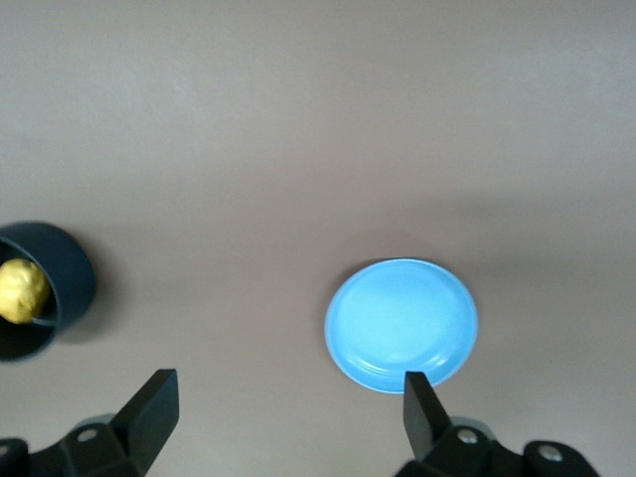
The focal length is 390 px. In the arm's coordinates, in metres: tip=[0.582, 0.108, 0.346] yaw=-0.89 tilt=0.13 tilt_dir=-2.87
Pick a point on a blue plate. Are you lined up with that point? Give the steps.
Blue plate: pixel (402, 315)
Spot straight below the gripper: (323, 222)
Gap right in the image ≈ 0.108 m
Gap up in the image ≈ -0.127 m
Image right, in the arm's axes = (cos(yaw), sin(yaw)) = (cos(-0.89), sin(-0.89)) = (0.629, -0.777)
Image up, in the arm's axes = (-sin(yaw), cos(yaw)) = (0.777, 0.629)
Move = gap right × image right + gap up × image up = 0.108 × (0.629, -0.777) + (-0.127) × (0.777, 0.629) = (-0.031, -0.164) m
New position = tip + move = (0.582, 0.108) + (-0.031, -0.164) = (0.551, -0.056) m
Length of the move = √((-0.031)² + (-0.164)²) = 0.167 m
Lined up (within 0.02 m)? 0.167 ≥ 0.02, so no
